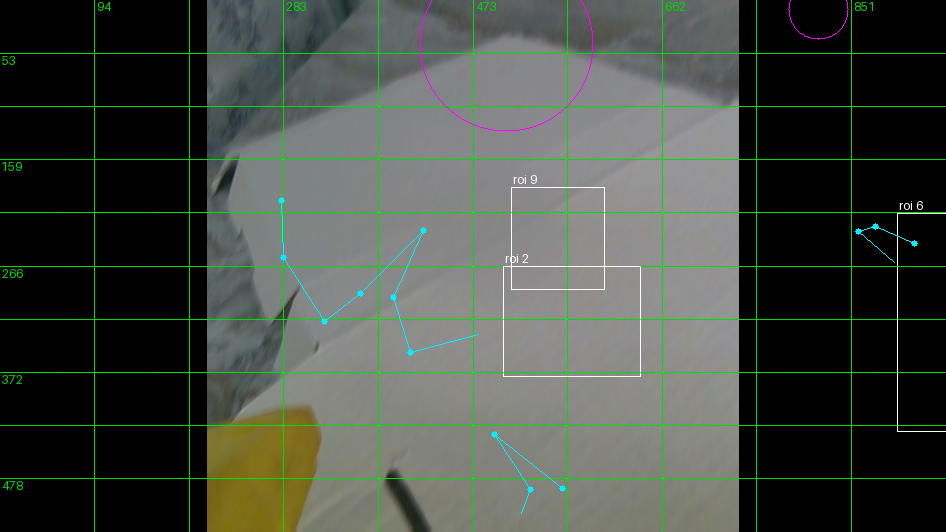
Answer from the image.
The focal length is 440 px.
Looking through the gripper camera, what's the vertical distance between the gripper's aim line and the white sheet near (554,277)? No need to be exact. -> Nudge it 3 mm up.
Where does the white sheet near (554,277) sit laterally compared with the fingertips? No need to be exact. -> Should be 8 mm right.
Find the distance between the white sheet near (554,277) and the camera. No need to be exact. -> Its depth is about 151 mm.
